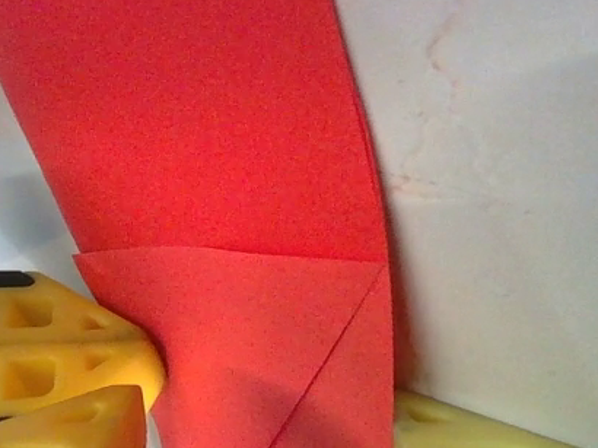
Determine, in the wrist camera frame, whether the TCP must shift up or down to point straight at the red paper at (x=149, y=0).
Up.

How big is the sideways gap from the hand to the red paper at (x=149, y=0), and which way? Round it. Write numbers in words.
Left by two centimetres.

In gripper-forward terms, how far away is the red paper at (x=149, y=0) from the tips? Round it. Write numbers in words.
Three centimetres.

